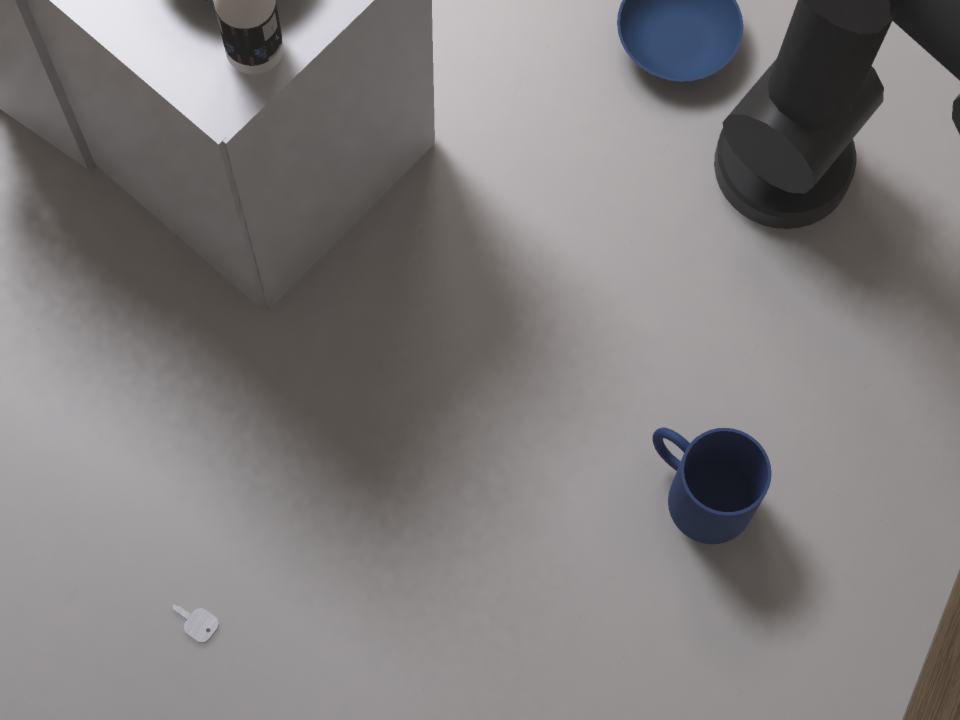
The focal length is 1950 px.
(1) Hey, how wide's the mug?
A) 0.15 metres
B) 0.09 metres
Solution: B
